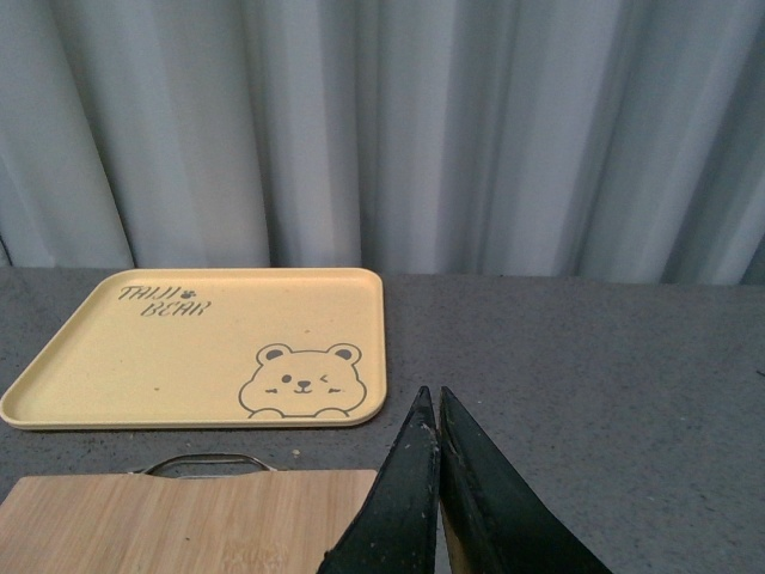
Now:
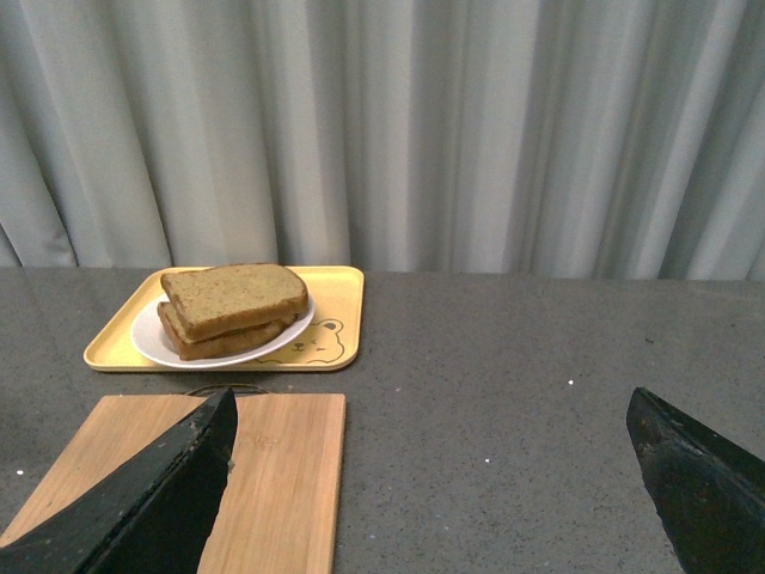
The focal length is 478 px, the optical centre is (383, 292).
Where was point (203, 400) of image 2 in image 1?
[171, 484]
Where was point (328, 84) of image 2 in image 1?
[338, 27]
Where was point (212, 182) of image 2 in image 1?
[182, 160]
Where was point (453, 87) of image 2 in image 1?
[503, 36]
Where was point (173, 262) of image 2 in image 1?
[136, 262]
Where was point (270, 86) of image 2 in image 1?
[260, 30]
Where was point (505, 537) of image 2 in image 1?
out of view
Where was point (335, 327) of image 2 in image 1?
[350, 355]
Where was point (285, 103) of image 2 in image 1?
[279, 53]
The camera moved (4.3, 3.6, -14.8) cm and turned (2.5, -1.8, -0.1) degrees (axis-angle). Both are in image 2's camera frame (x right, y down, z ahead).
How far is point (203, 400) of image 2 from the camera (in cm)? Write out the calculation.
Same point in image 1: (171, 484)
Lens distortion: small
With the camera's turn undone = (171, 484) rotated by (-2.5, 1.8, 0.1) degrees = (185, 506)
Parallax in y = 506 − 400 = 106 px
Pixels from centre = 506 − 292 = 214 px
Depth = (focal length × move down − pixels from centre × move ahead) ÷ parallax = (478 × 3.6 − 214 × (-14.8)) ÷ 106 = (1720.8 − (-3167.2)) ÷ 106 = 4888 ÷ 106 = 46.1 cm
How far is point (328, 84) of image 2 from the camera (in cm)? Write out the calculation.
Same point in image 1: (338, 27)
Lens distortion: small
With the camera's turn undone = (338, 27) rotated by (-2.5, 1.8, 0.1) degrees = (354, 54)
Parallax in y = 54 − 84 = -30 px
Pixels from centre = 54 − 292 = -238 px
Depth = (focal length × move down − pixels from centre × move ahead) ÷ parallax = (478 × 3.6 − (-238) × (-14.8)) ÷ (-30) = (1720.8 − 3522.4) ÷ (-30) = -1801.6 ÷ (-30) = 60.1 cm
